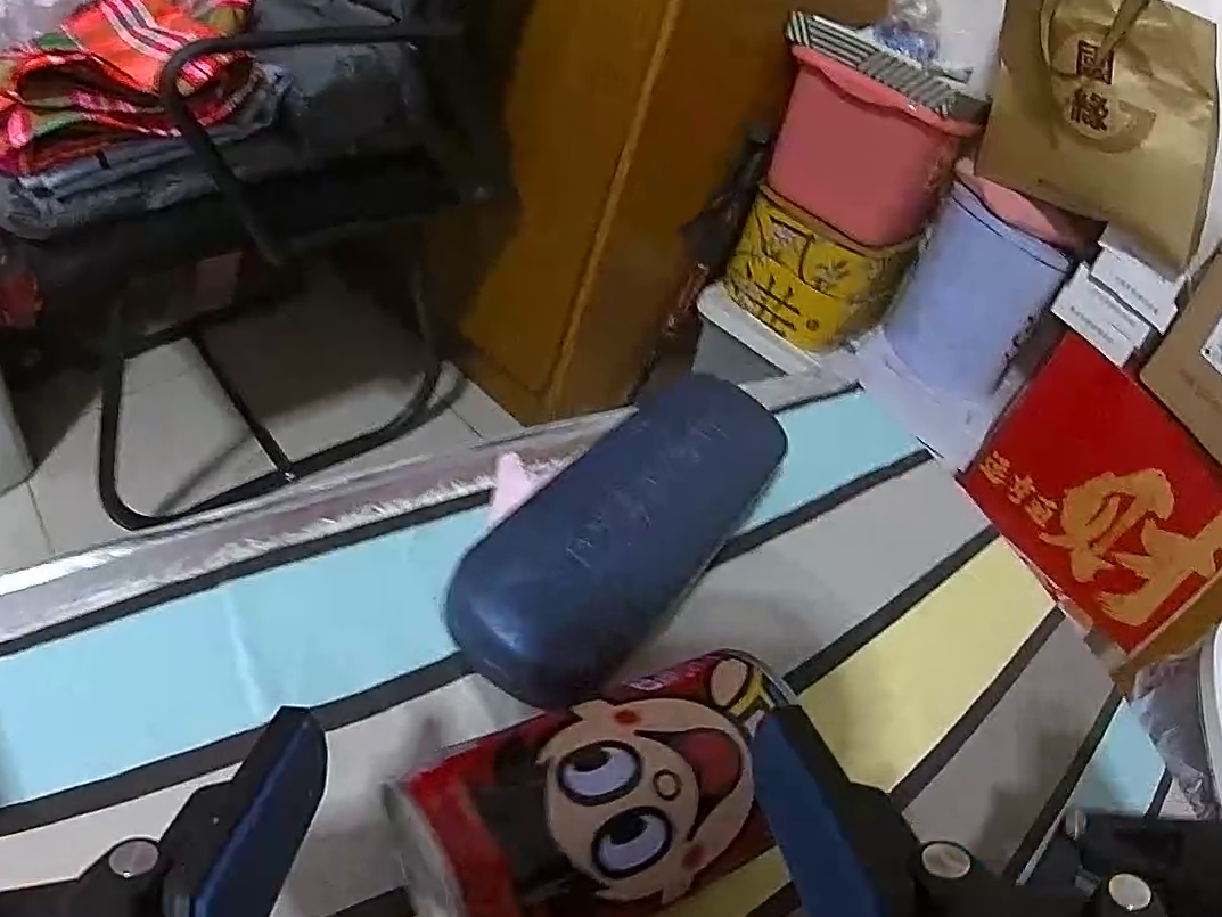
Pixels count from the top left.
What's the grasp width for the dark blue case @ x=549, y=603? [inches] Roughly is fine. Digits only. 2
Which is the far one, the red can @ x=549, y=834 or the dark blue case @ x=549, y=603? dark blue case
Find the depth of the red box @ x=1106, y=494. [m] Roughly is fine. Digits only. 0.70
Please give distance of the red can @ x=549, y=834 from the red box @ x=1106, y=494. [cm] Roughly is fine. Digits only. 95
